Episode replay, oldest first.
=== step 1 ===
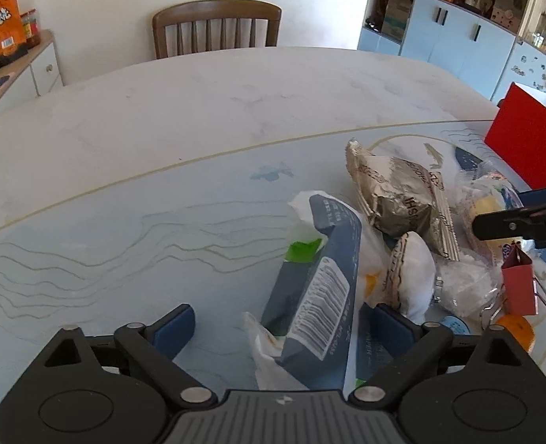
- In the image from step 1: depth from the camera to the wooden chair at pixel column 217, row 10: 793 millimeters
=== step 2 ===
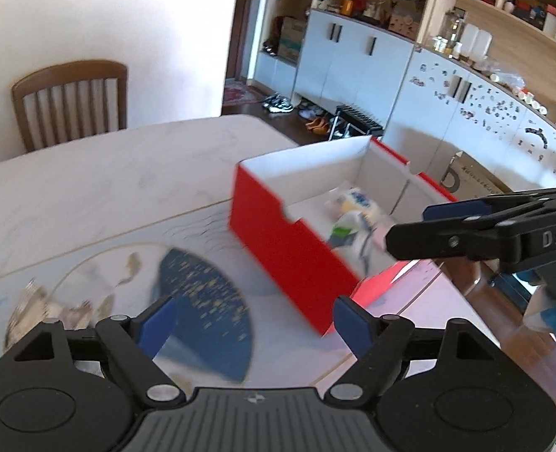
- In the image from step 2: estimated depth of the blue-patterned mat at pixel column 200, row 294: 338 millimeters
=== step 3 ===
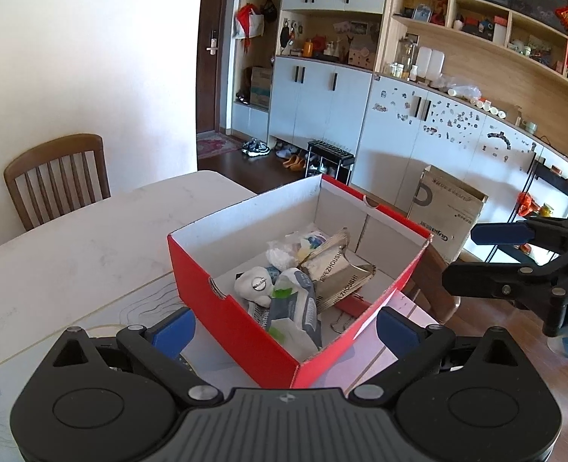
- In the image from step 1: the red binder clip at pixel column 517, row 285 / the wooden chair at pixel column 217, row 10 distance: 1056 millimeters
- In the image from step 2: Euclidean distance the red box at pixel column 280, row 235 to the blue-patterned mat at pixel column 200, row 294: 112 millimeters
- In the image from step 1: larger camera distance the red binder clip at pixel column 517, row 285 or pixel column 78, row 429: the red binder clip at pixel column 517, row 285
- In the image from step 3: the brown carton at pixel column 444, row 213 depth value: 1482 millimeters
